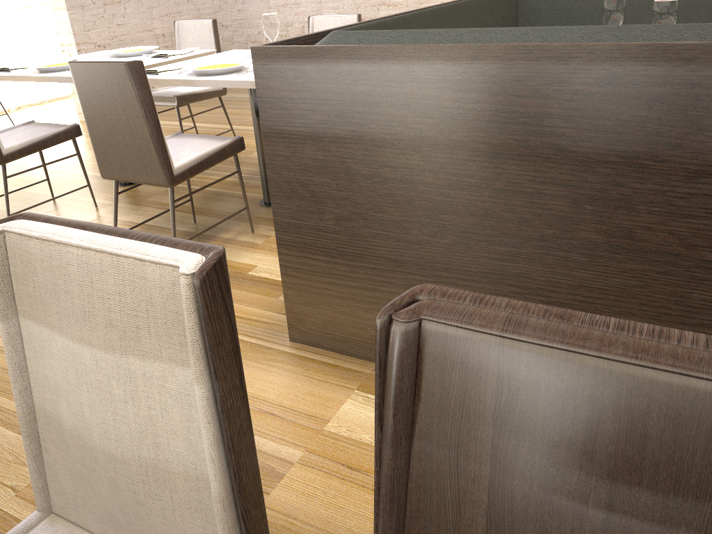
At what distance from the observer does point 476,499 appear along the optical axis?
526mm

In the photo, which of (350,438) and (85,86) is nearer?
(350,438)

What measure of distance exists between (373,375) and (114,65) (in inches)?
59.0

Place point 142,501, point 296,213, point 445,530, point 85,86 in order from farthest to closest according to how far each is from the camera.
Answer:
point 85,86 → point 296,213 → point 142,501 → point 445,530

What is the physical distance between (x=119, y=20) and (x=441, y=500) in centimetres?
636

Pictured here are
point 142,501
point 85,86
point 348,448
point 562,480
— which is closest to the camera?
point 562,480

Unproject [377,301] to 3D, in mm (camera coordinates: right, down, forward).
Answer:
(67, 184, 1877)

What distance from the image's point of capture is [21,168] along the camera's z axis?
14.7 feet

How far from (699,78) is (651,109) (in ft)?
0.34

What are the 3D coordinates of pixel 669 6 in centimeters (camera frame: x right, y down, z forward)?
(107, -80, 210)

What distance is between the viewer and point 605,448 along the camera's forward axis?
0.45 metres

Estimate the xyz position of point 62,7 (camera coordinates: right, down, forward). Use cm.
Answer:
(-262, -208, 549)

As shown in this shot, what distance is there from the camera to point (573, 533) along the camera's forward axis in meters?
0.48

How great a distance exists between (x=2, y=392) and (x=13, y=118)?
5.19 meters

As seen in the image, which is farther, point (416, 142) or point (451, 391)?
point (416, 142)

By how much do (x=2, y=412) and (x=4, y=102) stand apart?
578cm

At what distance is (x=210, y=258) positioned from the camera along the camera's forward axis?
63cm

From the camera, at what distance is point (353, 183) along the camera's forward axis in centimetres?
175

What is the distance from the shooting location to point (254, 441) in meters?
0.72

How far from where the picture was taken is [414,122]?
1.59m

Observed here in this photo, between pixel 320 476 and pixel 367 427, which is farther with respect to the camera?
pixel 367 427

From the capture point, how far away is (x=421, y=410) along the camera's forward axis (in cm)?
53

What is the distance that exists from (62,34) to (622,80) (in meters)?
5.59
